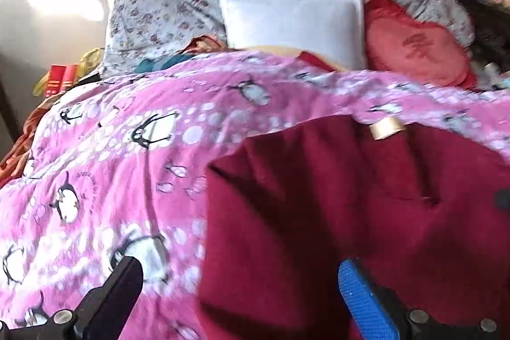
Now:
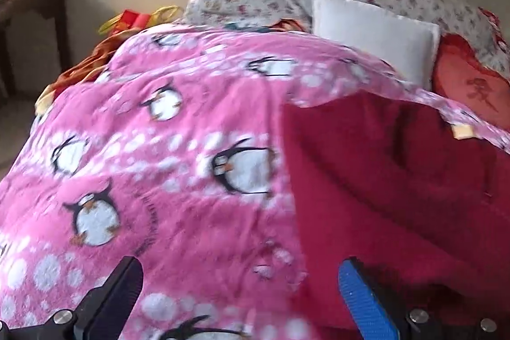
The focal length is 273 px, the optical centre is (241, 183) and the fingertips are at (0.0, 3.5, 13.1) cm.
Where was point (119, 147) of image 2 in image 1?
[45, 254]
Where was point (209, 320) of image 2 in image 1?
out of view
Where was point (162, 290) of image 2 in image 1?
out of view
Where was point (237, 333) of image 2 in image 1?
out of view
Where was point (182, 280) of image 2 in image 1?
out of view
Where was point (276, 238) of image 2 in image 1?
[179, 319]
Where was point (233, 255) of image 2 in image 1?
out of view
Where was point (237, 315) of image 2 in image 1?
out of view
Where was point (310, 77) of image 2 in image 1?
[192, 130]
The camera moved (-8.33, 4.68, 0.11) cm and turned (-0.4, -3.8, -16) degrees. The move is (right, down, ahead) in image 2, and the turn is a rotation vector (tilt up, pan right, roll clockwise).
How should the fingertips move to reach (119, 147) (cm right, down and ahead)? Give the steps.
Match in image 1: (45, 254)
Lens distortion: too large to triangulate
Depth ≈ 22.5 cm
Right of the camera ≈ -10.9 cm
Down from the camera ≈ -3.3 cm
From the fingertips = (right, down, depth) - fingertips = (-10.9, -3.3, 22.5) - (0.0, 3.5, 13.1) = (-10.9, -6.8, 9.4) cm
Would the fingertips close on that exact spot? no
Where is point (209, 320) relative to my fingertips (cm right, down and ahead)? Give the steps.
Match in image 1: out of view, so can't triangulate
Depth ≈ 13.9 cm
Right of the camera ≈ -1.8 cm
Down from the camera ≈ 7.7 cm
From the fingertips = (right, down, depth) - fingertips = (-1.8, 7.7, 13.9) - (0.0, 3.5, 13.1) = (-1.8, 4.2, 0.8) cm
Would the fingertips close on that exact spot? no
